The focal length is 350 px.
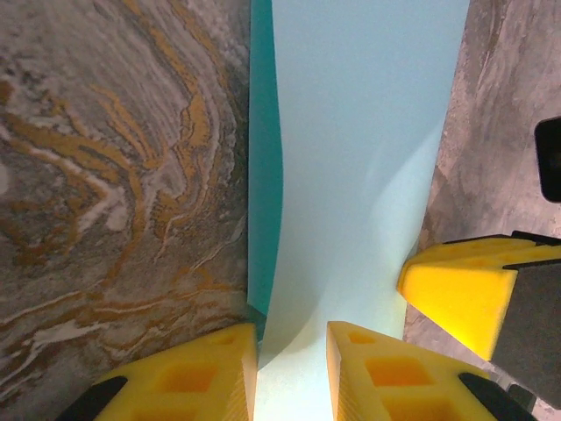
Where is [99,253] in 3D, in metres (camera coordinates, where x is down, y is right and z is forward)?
(0.008, -0.033, 0.061)

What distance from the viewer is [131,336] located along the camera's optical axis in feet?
0.23

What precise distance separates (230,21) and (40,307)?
61 mm

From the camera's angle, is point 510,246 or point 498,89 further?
point 498,89

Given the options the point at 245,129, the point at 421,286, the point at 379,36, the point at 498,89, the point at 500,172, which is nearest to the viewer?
the point at 245,129

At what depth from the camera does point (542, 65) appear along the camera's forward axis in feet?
0.74

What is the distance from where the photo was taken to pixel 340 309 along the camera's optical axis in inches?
4.81

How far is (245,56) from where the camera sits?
7.1cm

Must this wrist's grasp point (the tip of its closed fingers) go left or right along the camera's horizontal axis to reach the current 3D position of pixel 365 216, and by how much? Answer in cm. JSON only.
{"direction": "right", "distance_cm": 2.6}

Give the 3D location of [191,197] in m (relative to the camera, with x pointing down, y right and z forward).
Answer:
(-0.003, -0.019, 0.071)

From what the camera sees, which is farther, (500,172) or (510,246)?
(500,172)

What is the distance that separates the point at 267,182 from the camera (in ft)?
0.27

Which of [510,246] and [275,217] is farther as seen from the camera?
[510,246]

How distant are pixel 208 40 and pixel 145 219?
0.04m

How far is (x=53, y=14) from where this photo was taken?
1.88 inches

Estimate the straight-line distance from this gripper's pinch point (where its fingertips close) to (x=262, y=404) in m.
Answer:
0.03

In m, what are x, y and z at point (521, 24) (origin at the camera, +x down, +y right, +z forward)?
(-0.098, 0.124, 0.178)

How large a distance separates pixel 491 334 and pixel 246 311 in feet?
0.31

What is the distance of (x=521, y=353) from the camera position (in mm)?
124

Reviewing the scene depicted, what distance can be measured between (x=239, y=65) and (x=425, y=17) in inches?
3.05

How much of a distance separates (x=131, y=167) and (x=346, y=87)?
0.199ft

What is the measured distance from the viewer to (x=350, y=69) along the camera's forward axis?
0.304ft

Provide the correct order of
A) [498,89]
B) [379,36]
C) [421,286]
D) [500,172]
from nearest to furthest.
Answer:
[379,36] < [421,286] < [498,89] < [500,172]

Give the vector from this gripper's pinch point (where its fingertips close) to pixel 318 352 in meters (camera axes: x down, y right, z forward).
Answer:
(0.014, 0.010, 0.026)

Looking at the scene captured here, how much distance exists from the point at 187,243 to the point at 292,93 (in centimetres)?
4.2

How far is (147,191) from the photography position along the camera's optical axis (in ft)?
0.21

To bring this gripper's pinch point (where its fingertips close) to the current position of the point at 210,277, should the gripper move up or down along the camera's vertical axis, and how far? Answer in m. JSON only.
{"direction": "up", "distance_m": 0.020}
